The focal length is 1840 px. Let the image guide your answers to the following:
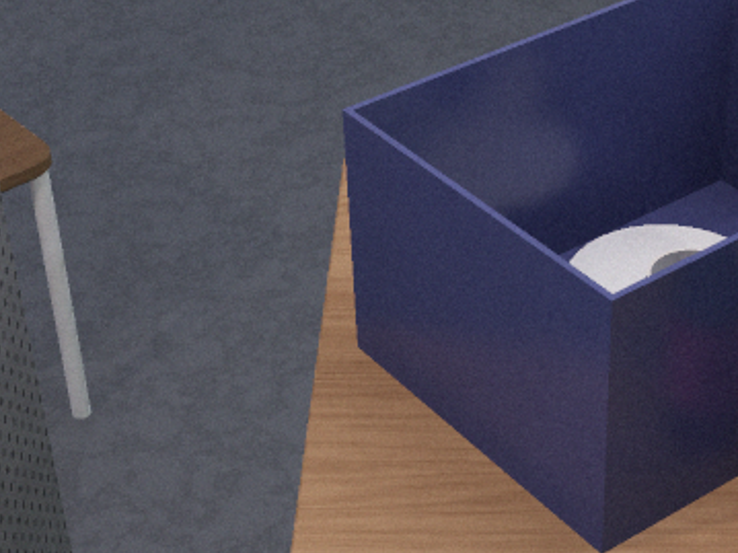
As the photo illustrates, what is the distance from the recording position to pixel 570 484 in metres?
1.271

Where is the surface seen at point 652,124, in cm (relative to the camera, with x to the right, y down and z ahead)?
(24.1, -12.9, 155.2)

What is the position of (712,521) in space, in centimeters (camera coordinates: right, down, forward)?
(24.4, 17.4, 129.2)

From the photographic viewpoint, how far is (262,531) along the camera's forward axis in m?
2.565

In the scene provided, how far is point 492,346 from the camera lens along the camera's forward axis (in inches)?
50.83

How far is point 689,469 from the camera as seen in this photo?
4.219ft

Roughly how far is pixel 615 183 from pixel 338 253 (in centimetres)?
24.5

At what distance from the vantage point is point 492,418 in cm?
133.1

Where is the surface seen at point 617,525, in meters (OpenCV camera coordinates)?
(0.172, 0.172, 1.265)

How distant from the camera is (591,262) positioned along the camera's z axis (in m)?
1.508

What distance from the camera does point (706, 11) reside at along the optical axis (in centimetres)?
152.4

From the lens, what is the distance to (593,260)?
1.510 meters

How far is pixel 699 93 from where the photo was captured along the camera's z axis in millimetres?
1569

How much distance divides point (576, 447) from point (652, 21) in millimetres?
417
